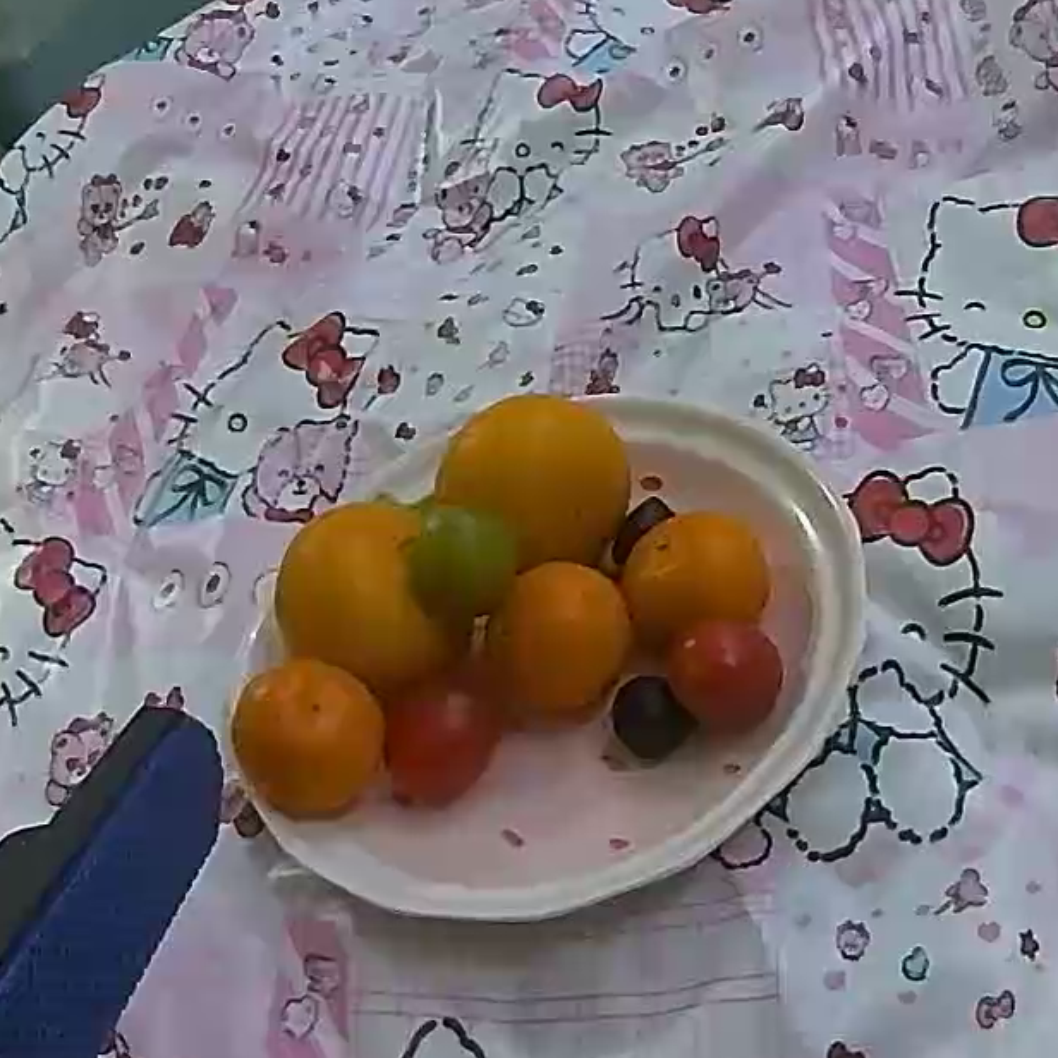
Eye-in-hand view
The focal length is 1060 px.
Question: What's the length of the vector from the red tomato at pixel 718,670 to the plate at pixel 557,833?
Answer: 65 millimeters

Question: More than 10 millimeters wide: is that true of the red tomato at pixel 718,670?
Answer: Yes

Question: Range to the plate?
Answer: 277 millimeters

